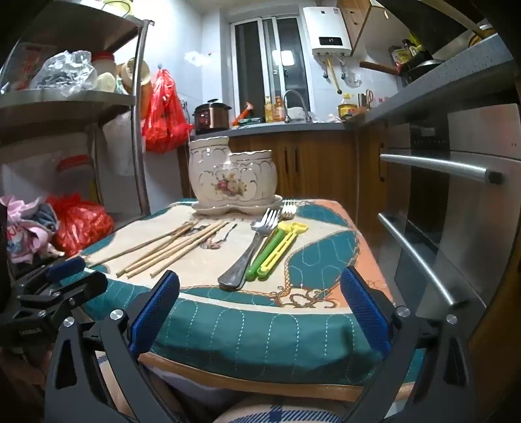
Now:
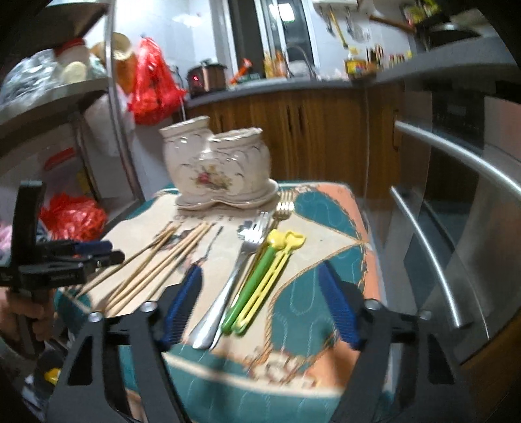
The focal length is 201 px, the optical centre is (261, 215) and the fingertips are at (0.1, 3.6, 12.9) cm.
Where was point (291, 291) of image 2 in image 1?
[301, 254]
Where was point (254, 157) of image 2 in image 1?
[266, 170]
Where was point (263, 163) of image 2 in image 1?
[272, 177]
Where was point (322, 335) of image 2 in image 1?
[332, 276]
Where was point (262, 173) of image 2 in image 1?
[271, 186]
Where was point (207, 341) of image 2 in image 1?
[235, 282]
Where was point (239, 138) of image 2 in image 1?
[255, 153]
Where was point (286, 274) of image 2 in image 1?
[295, 245]
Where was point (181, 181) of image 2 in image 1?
[202, 187]
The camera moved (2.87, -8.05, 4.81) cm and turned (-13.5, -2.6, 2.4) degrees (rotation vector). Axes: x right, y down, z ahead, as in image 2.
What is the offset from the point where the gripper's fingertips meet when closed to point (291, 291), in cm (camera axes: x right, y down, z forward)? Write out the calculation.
Same point in image 1: (301, 254)
Lens distortion: small
Without the rotation = (301, 254) rotated by (13.5, 2.6, -2.4) degrees = (310, 204)
Disparity in y = 204 − 291 = -87 px
Pixels from centre = 204 − 215 = -11 px
Depth = (focal length × move down − pixels from centre × move ahead) ÷ disparity = (201 × (-8.05) − (-11) × 4.81) ÷ (-87) = (-1618.05 − (-52.91)) ÷ (-87) = -1565.14 ÷ (-87) = 18.0 cm
Right of the camera ≈ 2.9 cm
Down from the camera ≈ 7.3 cm
Offset = (right, down, depth) − fingertips = (2.9, 7.3, 18.0) − (0.1, 3.6, 12.9) = (2.8, 3.7, 5.1) cm
Between the fingers? no
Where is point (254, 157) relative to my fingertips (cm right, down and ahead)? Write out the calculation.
Same point in image 1: (266, 170)
Lens distortion: small
Without the rotation = (266, 170) rotated by (13.5, 2.6, -2.4) degrees = (273, 116)
Disparity in y = 116 − 157 = -41 px
Pixels from centre = 116 − 215 = -99 px
Depth = (focal length × move down − pixels from centre × move ahead) ÷ disparity = (201 × (-8.05) − (-99) × 4.81) ÷ (-41) = (-1618.05 − (-476.19)) ÷ (-41) = -1141.86 ÷ (-41) = 27.9 cm
Right of the camera ≈ -0.9 cm
Down from the camera ≈ -8.2 cm
Offset = (right, down, depth) − fingertips = (-0.9, -8.2, 27.9) − (0.1, 3.6, 12.9) = (-1.0, -11.8, 15.0) cm
Between the fingers? no
